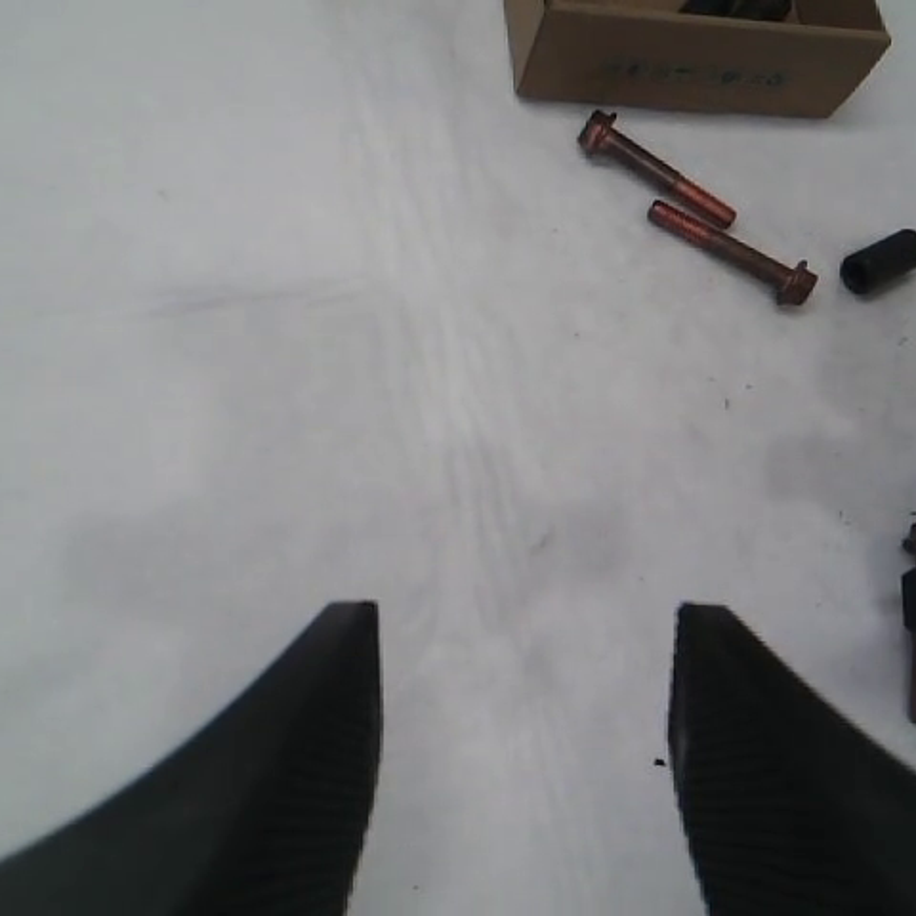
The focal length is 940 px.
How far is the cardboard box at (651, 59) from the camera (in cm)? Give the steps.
Real size ~ 15.3 cm
Opposite edges: (512, 59), (878, 59)
Size in the image = 878 - 512 = 366 px
Depth = focal length * real size / size in the image = 940 * 15.3 / 366 = 39.3 cm
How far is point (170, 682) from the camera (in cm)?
29.1
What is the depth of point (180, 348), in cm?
32.9
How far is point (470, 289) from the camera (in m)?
0.365
